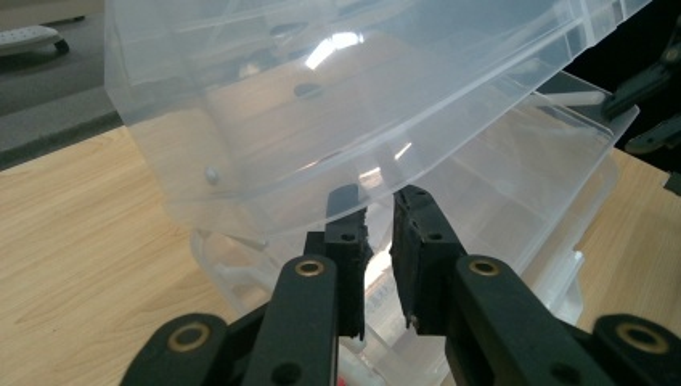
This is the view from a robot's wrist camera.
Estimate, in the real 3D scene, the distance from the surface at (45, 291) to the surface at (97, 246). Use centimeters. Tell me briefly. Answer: Between the surface at (45, 291) and the surface at (97, 246), the distance is 4.9 centimeters.
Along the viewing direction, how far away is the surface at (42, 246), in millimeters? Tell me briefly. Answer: From the lens, the surface at (42, 246) is about 307 millimeters away.
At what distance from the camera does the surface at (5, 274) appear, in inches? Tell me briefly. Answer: The camera is separated from the surface at (5, 274) by 11.4 inches.
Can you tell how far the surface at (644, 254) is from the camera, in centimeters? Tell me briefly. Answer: In this image, the depth of the surface at (644, 254) is roughly 37.0 centimeters.
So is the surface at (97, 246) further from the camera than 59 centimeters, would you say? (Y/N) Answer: N
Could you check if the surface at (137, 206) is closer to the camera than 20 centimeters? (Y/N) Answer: N
